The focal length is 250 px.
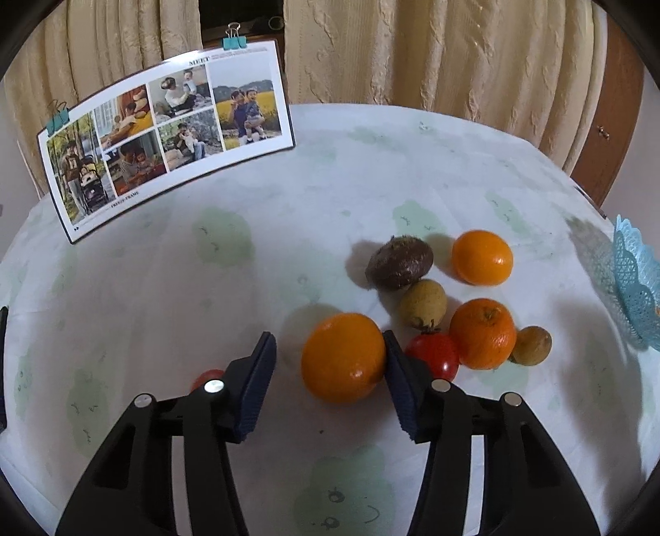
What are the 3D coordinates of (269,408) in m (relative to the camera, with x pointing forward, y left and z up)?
(0.105, 0.027, -0.064)

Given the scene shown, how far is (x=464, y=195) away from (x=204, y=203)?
252 mm

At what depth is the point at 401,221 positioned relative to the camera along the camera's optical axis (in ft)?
0.628

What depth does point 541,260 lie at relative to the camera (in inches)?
6.72

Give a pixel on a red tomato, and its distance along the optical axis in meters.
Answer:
(434, 356), 0.102 meters

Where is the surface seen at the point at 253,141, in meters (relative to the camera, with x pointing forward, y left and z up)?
(0.245, 0.081, 0.143)

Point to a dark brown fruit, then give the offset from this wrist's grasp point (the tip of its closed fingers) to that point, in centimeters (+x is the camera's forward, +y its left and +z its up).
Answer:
(399,264), offset (-0.3, -3.7, 3.9)

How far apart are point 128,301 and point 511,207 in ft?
1.194

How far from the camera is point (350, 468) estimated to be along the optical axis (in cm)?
8.7

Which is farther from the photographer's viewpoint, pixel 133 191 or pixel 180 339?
pixel 133 191

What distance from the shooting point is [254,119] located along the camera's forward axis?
0.232m

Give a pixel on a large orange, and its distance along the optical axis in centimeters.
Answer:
[342,356], 9.3 centimeters

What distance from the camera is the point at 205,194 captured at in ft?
0.697

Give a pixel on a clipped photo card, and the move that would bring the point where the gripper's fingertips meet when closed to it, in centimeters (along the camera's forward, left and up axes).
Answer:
(164, 136), offset (6.0, 16.4, 17.2)

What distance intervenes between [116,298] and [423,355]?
7.94 inches

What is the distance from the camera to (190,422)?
54 mm

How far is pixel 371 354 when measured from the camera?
96mm

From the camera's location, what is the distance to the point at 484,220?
19.9 cm

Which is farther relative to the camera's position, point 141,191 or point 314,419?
point 141,191

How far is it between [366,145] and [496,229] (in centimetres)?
17.9

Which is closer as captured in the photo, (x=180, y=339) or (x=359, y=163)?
(x=180, y=339)
